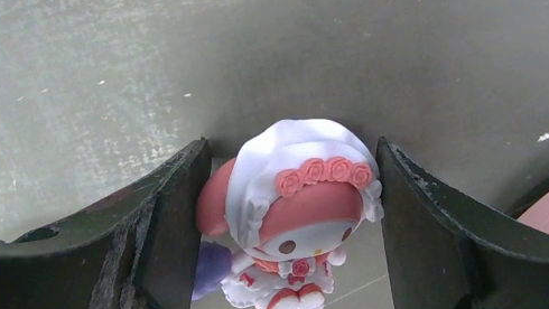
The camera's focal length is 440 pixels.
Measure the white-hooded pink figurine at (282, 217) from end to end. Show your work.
Actual size ~ 6.5 cm
Edges: (228, 301), (342, 126)
Size in the image = sqrt((342 - 228)**2 + (301 - 126)**2) = 209 px
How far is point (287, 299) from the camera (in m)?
0.132
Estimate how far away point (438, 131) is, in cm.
15.7
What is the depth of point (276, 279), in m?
0.134
